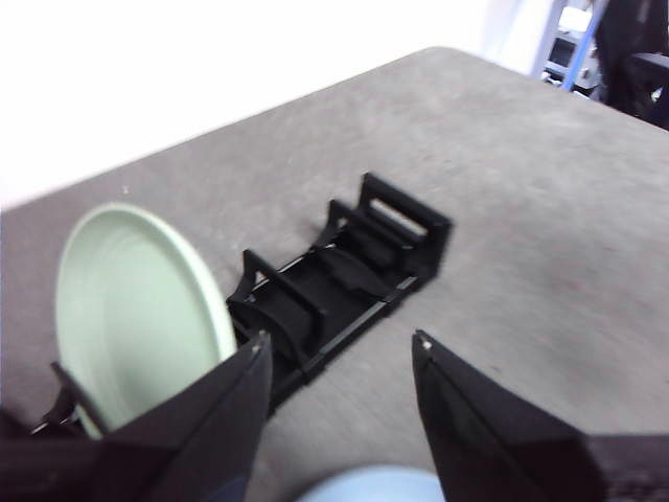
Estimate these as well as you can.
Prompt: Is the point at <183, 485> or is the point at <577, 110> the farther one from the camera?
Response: point at <577, 110>

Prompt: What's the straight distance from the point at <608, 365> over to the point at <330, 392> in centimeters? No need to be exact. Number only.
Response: 27

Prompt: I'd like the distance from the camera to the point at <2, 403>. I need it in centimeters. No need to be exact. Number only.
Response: 39

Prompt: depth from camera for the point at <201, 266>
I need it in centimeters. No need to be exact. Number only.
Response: 28

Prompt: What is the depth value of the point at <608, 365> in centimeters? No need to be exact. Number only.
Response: 45

